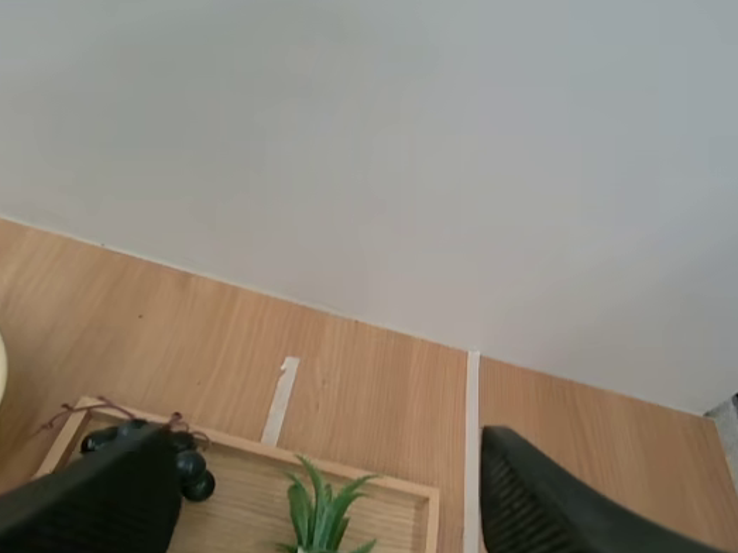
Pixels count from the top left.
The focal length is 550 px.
Say whether the point at <242, 54> is located less than 20 cm from the camera that shot this. No.
Find the distance between the point at <233, 202> and the camera. Report lengths in centimeters. 43.5
Tell me how far into the scene the point at <189, 501> sits, measured from the camera. Report lengths in centimeters. 36.2
So is the point at <153, 234> further from the camera than 70 cm, would you say? No.
Report the depth value at the point at <508, 92>. Report lengths in centimeters. 33.9
Quick one: depth of the point at <124, 3>? Report lengths in centimeters. 33.6
